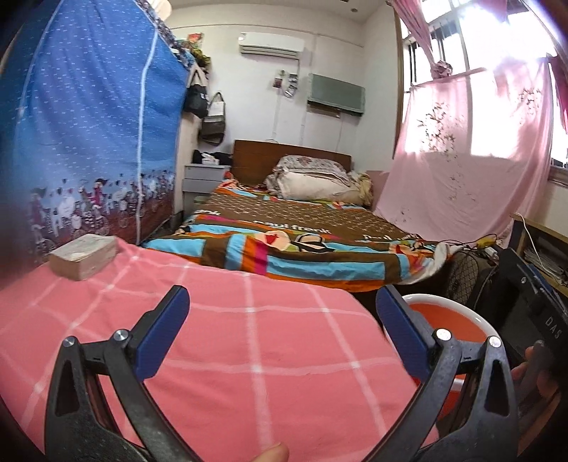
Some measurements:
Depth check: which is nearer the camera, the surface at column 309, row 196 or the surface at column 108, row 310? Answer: the surface at column 108, row 310
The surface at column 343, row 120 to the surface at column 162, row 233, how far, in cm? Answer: roughly 241 cm
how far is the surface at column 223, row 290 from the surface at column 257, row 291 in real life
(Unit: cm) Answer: roughly 5 cm
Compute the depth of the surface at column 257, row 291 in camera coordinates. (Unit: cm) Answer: roughly 31 cm
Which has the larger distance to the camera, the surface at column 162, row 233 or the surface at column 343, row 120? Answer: the surface at column 343, row 120
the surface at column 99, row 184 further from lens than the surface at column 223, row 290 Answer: yes
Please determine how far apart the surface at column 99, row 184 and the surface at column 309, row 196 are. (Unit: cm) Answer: roughly 167 cm
